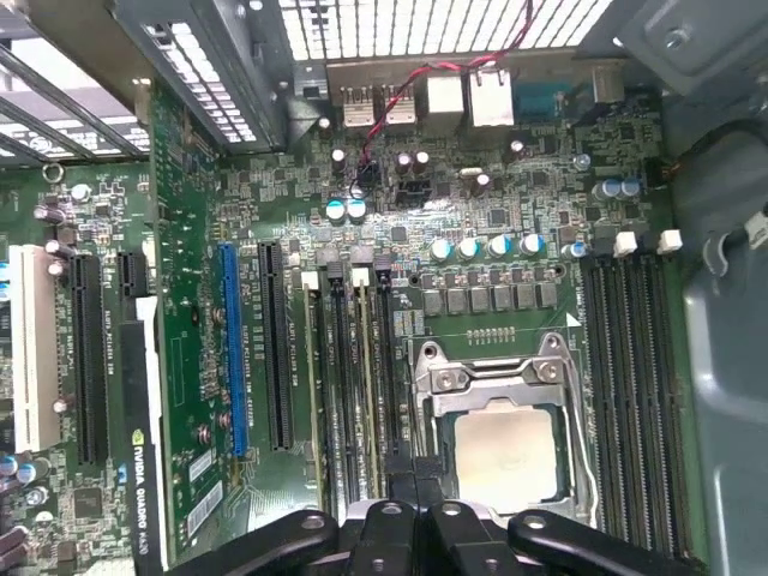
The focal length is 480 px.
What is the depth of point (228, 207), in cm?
21.5
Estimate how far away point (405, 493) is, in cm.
13.2
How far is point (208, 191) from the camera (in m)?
0.189
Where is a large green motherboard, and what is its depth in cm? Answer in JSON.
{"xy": [329, 341], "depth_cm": 21.1}
